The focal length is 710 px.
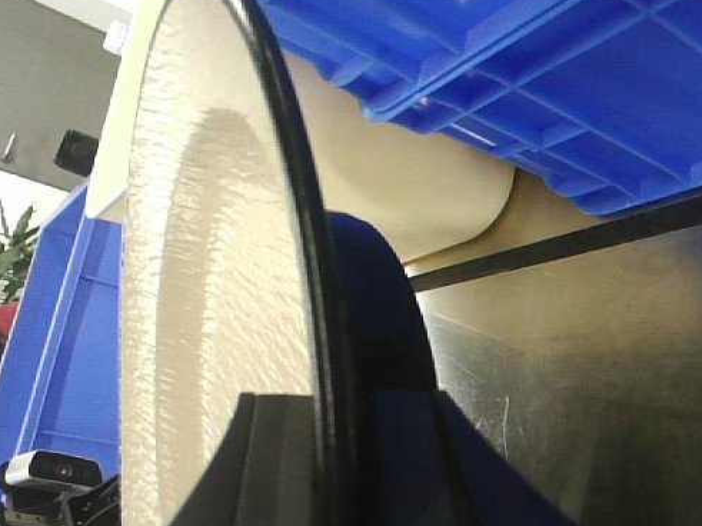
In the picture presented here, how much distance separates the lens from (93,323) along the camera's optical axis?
2.687ft

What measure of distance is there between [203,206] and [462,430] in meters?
0.153

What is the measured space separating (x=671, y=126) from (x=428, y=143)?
0.153m

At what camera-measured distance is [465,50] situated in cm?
27.5

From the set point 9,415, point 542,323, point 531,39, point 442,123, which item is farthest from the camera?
point 9,415

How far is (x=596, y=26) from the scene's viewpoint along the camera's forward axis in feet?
0.830

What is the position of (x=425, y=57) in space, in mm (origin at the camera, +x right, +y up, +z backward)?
(31, 87, -298)

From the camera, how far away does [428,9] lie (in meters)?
0.270

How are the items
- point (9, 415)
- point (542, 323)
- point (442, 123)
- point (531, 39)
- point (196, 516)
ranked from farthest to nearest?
point (9, 415)
point (542, 323)
point (442, 123)
point (531, 39)
point (196, 516)

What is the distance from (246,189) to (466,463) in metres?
0.132

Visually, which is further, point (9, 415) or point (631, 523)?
point (9, 415)

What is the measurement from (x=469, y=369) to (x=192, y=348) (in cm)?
25.2

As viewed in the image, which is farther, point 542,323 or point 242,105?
point 542,323

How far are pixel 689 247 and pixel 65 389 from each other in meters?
0.673

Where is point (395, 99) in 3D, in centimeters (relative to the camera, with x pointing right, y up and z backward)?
(2.0, 7.4, -31.6)

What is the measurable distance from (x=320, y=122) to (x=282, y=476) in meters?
0.332

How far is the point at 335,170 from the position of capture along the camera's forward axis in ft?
1.403

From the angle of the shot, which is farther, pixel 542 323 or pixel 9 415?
pixel 9 415

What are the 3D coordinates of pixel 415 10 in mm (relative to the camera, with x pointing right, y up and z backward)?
(24, 96, -269)

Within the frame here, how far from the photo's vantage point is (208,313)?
0.807 ft

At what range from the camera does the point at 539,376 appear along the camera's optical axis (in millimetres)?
413

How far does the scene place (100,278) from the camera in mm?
829

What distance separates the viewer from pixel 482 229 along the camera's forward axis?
1.621ft
